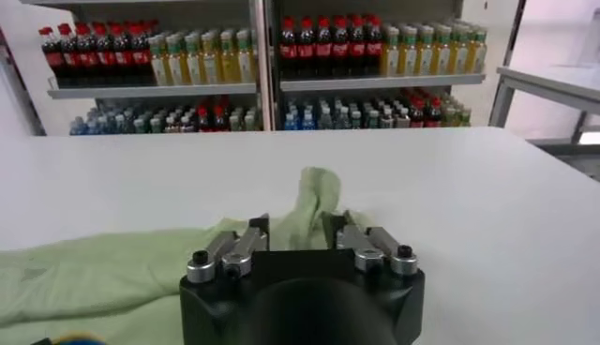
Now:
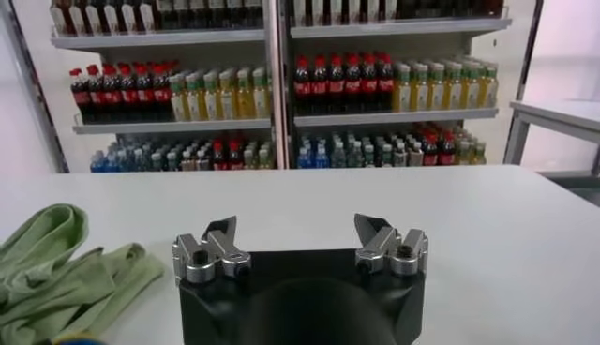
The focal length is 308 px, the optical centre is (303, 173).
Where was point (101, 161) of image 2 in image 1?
[81, 128]
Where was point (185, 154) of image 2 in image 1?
[168, 120]
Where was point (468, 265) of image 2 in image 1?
[441, 219]
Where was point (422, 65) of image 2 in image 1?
[411, 28]
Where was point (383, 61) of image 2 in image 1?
[372, 23]
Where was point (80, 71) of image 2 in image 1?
[50, 30]
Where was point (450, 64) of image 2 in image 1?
[439, 27]
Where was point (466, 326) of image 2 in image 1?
[435, 272]
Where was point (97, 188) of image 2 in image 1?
[76, 151]
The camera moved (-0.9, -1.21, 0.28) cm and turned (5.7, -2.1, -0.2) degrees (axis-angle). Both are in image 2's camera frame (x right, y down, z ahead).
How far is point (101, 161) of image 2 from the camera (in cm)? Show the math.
Same point in image 1: (81, 128)
Lens distortion: small
With the camera's turn undone = (81, 128) rotated by (-5.7, 2.1, 0.2) degrees = (100, 159)
Shift in y = 159 − 161 = -2 px, too small to triangulate
Depth ≈ 141.9 cm
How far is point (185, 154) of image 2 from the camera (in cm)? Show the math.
Same point in image 1: (168, 120)
Lens distortion: small
With the camera's turn undone = (168, 120) rotated by (-5.7, 2.1, 0.2) degrees = (183, 151)
Shift in y = 151 − 154 = -3 px, too small to triangulate
Depth ≈ 140.2 cm
